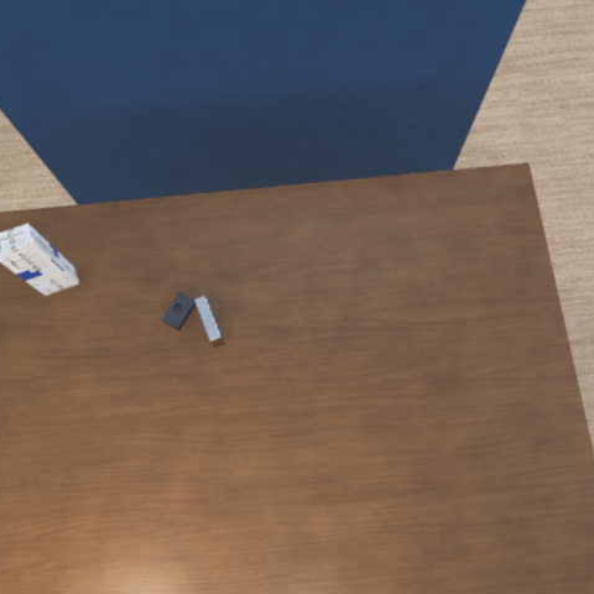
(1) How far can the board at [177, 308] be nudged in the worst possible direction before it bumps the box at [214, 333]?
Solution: 1 centimeter.
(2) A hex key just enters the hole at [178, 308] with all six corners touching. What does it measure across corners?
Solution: 2 centimeters.
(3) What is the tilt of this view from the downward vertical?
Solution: 17 deg.
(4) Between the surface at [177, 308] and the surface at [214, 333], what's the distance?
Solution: 11 centimeters.
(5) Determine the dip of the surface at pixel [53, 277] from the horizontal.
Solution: 90 deg.
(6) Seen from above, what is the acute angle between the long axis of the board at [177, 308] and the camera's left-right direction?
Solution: 61 deg.
